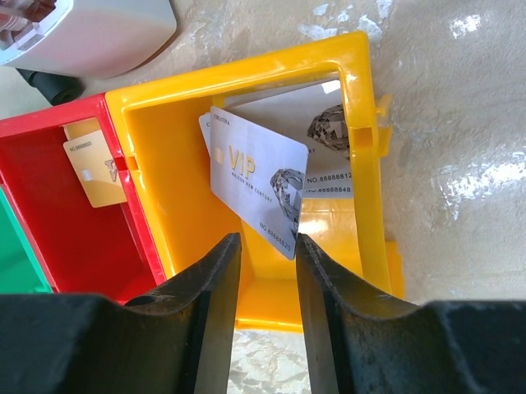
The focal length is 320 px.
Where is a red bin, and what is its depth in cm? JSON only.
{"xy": [49, 213], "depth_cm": 23.2}
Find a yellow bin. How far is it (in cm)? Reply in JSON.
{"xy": [156, 180], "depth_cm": 16.5}
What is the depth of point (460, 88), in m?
0.16
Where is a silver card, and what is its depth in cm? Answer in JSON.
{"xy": [255, 185], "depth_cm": 15.8}
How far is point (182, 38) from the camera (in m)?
0.21
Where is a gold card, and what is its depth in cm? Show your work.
Location: (94, 168)
Endpoints: (81, 137), (110, 205)
Size in pixels = √((110 - 81)² + (205 - 137)²) = 74 px
Actual size ≈ 5.3 cm
Depth = focal length · actual size / size in pixels = 320 · 5.3 / 74 = 22.9 cm
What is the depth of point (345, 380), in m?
0.06
